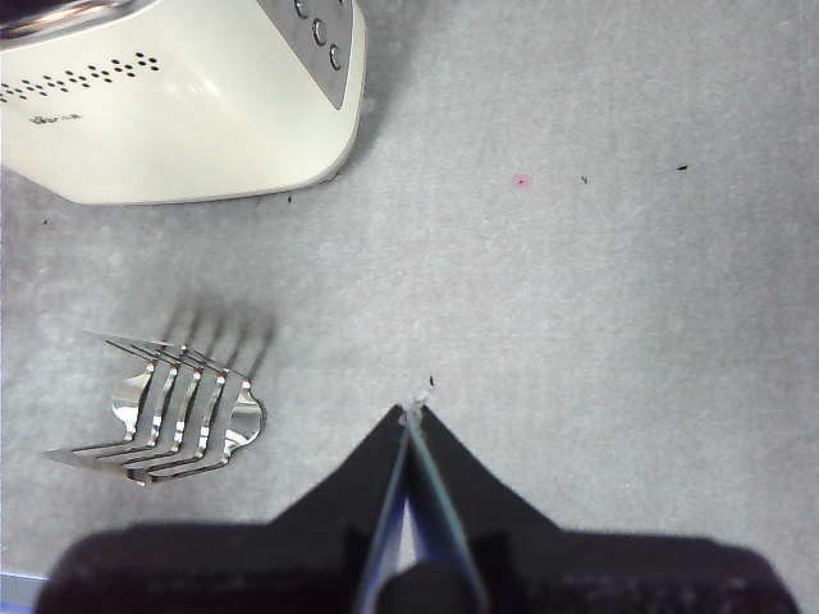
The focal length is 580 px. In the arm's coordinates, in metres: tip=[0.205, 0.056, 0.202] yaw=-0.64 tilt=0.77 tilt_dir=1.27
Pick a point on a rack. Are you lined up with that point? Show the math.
Rack: pixel (168, 409)
Spot straight below the gripper: (526, 471)
Error right in the image ~ -0.227 m
Error up in the image ~ 0.040 m
Image right, in the arm's axes = (cos(yaw), sin(yaw)) = (cos(-0.64), sin(-0.64)) = (0.802, -0.597)
Image up, in the arm's axes = (-sin(yaw), cos(yaw)) = (0.597, 0.802)
Move = error right * image right + error up * image up = -0.227 * (0.802, -0.597) + 0.040 * (0.597, 0.802) = (-0.158, 0.168) m
Goal = tip + move = (0.205, 0.056) + (-0.158, 0.168) = (0.047, 0.224) m
Length of the move = sqrt((-0.158)**2 + 0.168**2) = 0.231 m
Lined up (within 0.02 m)? 0.231 >= 0.02, so no
